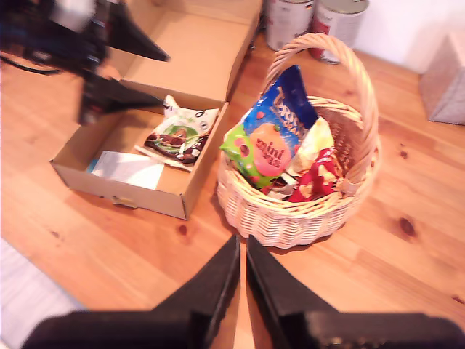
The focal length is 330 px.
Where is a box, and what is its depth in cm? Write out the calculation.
Pixel: (443, 83)
Endpoints: (442, 44), (442, 121)
Span in the image = 121 − 44 = 77 px
True span ≈ 14.0 cm
Depth = focal length × true span / span in the image = 330 × 14.0 / 77 = 60.0 cm
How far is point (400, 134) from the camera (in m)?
0.601
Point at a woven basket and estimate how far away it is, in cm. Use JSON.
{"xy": [283, 225], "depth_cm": 39.0}
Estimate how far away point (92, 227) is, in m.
0.471
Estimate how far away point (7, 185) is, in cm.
50.9
